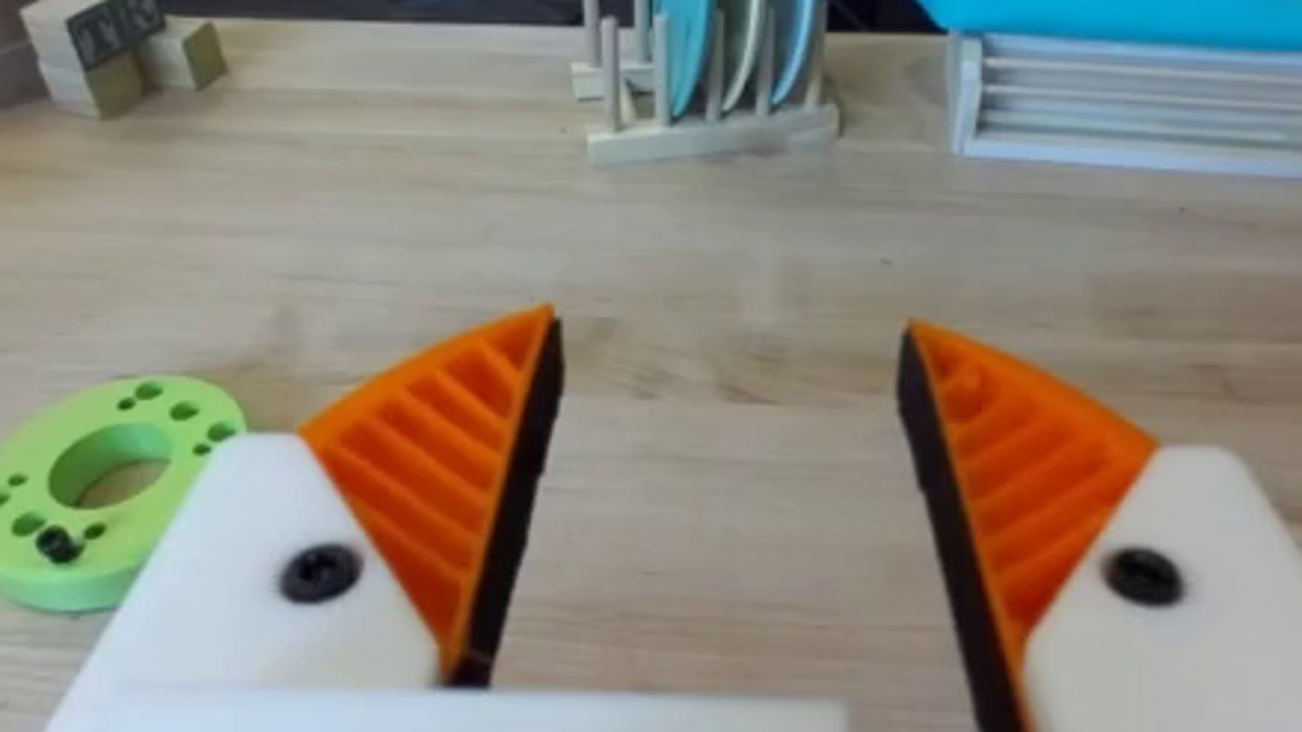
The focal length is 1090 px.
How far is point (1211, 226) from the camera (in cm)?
48.8
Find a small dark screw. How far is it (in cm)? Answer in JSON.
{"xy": [324, 570], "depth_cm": 12.3}
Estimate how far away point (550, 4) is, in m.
2.738
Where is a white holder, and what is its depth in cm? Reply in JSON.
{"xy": [1057, 99], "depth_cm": 51.8}
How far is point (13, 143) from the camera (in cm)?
53.5
